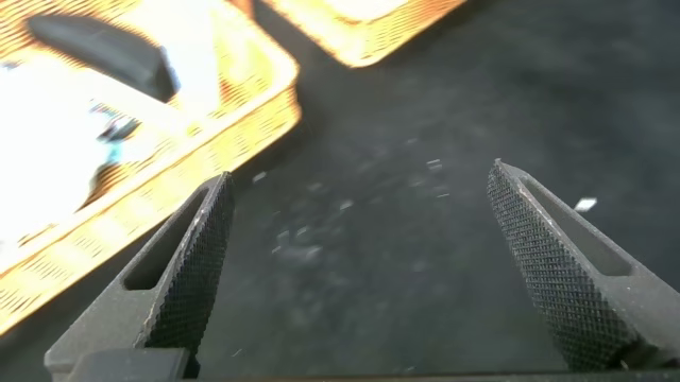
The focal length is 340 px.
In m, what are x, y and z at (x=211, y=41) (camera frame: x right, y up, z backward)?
(-0.147, 0.180, -0.415)

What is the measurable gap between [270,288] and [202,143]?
13.5 centimetres

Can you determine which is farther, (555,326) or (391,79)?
(391,79)

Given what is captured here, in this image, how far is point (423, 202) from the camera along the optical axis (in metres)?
0.333

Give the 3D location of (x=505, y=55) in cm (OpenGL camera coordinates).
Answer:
(21.6, 16.8, -42.7)

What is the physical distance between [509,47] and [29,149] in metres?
0.535

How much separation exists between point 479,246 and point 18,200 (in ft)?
1.339

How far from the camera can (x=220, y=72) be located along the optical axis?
0.404m

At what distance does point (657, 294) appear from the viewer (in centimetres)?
7.0

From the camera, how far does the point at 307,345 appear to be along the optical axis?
274mm

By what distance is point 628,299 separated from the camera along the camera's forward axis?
0.227ft

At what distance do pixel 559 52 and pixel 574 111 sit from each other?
0.320ft

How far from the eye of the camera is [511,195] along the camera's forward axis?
0.105 meters

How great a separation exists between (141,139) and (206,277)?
31.2 centimetres

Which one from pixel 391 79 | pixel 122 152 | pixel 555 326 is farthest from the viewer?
pixel 391 79

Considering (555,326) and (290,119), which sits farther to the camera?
(290,119)

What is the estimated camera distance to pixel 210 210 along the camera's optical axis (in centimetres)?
9.9

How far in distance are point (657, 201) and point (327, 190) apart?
12.80 inches

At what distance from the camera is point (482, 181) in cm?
34.4

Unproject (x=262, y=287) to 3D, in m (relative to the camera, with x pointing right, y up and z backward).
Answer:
(-0.060, -0.084, -0.295)

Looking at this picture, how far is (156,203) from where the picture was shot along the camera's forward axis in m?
0.302

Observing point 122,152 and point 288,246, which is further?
point 122,152

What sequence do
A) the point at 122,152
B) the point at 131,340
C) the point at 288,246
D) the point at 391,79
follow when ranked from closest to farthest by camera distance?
the point at 131,340
the point at 288,246
the point at 122,152
the point at 391,79
